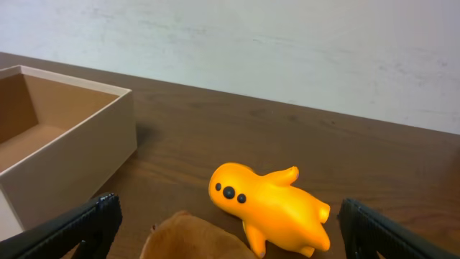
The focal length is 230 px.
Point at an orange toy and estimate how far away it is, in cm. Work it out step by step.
Location: (283, 214)
Edge pixels: (224, 210), (329, 210)
Size in pixels = 329 - 224 = 105 px
Actual size ~ 11.5 cm
Distance = focal length * actual size / size in pixels = 230 * 11.5 / 105 = 25.2 cm
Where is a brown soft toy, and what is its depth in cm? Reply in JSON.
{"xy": [185, 237], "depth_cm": 19.5}
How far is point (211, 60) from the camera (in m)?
0.585
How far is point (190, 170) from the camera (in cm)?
35.7
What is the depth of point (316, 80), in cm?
57.5
